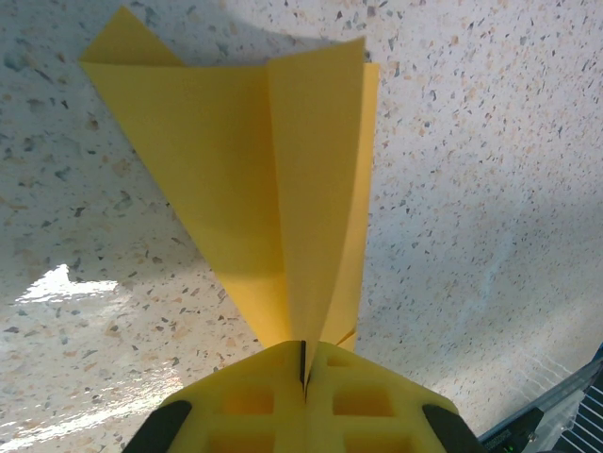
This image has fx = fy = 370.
Question: How much more must the gripper move forward for its fingers to be level with the folded paper located at (282, 189)?
Answer: Approx. 3.2 centimetres.

Question: How far apart sideways are the gripper tips and the folded paper located at (282, 189), and in what direction?
Answer: 0.7 centimetres to the left.

